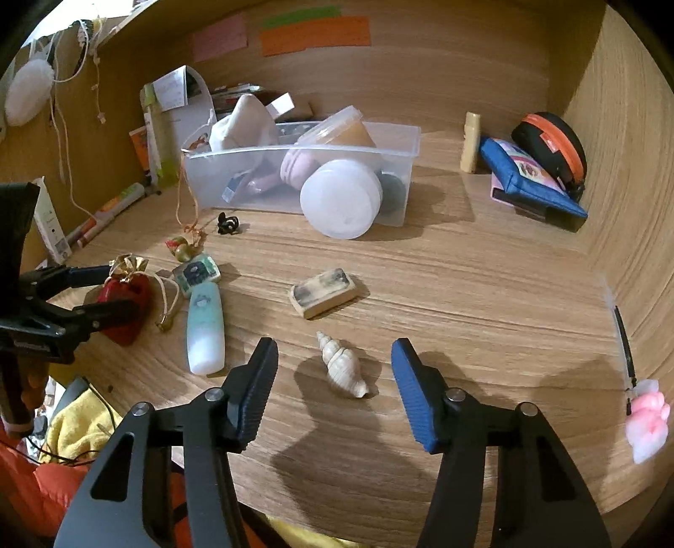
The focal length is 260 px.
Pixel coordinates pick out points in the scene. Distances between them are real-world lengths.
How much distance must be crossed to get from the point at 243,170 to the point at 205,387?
0.689 ft

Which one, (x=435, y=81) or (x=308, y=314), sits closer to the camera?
(x=308, y=314)

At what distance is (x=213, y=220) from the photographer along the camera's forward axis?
27.4 cm

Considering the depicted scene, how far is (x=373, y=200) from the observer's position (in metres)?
0.196

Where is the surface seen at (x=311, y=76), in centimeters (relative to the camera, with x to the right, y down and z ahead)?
(-3.8, -36.8, 36.6)

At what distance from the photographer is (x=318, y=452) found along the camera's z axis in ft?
0.326

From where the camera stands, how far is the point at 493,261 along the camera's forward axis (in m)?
0.193

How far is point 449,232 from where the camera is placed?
0.752ft

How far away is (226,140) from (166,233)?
13.1 cm

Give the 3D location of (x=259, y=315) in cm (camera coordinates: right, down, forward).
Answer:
(-4.8, 2.3, 16.4)

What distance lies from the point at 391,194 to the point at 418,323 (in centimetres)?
11.9

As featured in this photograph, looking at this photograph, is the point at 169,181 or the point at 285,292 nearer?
the point at 285,292

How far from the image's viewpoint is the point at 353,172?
191 mm

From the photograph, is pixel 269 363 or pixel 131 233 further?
pixel 131 233

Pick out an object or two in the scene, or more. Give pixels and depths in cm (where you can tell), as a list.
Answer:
- wood-grain counter (485, 286): 17.2 cm
- pale wooden block (324, 291): 16.2 cm
- mint-green tube (205, 329): 13.7 cm
- white round jar (341, 197): 19.9 cm
- clear plastic bin (405, 176)
- small spiral seashell (342, 366): 11.9 cm

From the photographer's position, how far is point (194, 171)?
25.5cm

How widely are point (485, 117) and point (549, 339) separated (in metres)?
0.387

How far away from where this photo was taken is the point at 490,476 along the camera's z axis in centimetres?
7.8
